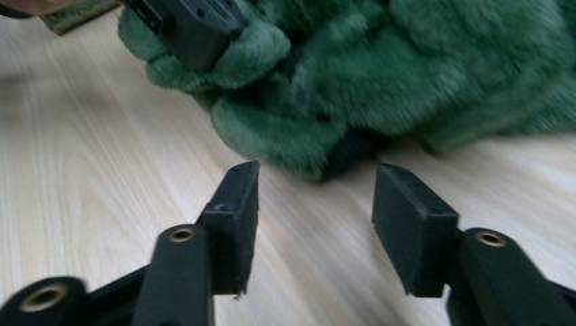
[request] What's the camera's distance to pixel x=315, y=257 (cm)? Leave out the unit.
[reply] 11.4
[request] Find the distance between pixel x=351, y=71 and the camera. (Unit: cm) Leave out the unit.
[reply] 11.1
[request] Can you tell how far pixel x=128, y=86 is from the camera (cm)? Leave out the unit.
[reply] 20.0
